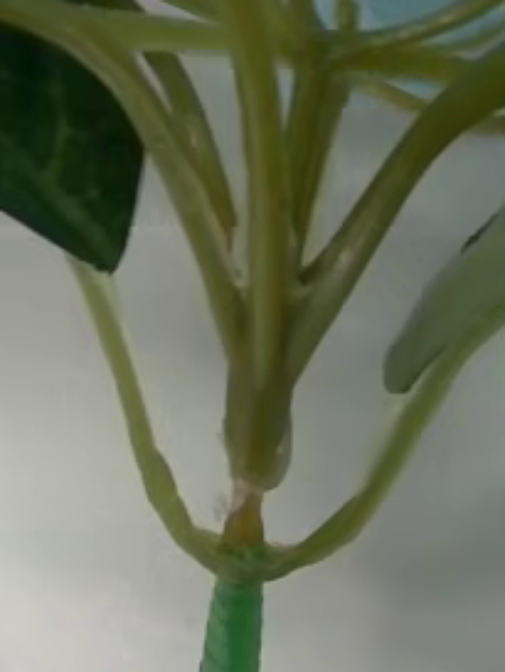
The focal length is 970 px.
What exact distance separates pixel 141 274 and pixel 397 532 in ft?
0.165

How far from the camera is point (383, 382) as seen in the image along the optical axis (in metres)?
0.129

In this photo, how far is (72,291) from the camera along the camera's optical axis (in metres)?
0.128

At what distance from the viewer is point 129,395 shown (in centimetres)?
13.1

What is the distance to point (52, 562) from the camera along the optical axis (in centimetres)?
13.8

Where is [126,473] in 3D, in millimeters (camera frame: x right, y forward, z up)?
(-18, 134, -19)

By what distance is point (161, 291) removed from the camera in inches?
5.00

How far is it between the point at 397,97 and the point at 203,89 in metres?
0.023

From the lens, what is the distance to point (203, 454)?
0.435ft

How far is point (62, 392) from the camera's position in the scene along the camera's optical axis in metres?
0.131

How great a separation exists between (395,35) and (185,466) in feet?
0.203

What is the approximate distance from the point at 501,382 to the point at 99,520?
0.192ft

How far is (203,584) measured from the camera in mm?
138

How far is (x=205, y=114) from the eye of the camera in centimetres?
11.4

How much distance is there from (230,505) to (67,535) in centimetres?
2.5

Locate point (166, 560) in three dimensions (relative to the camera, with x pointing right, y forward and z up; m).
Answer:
(-0.012, 0.137, -0.032)

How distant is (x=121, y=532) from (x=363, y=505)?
3.4 cm

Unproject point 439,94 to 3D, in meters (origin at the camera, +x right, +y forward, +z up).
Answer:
(0.021, 0.113, 0.028)
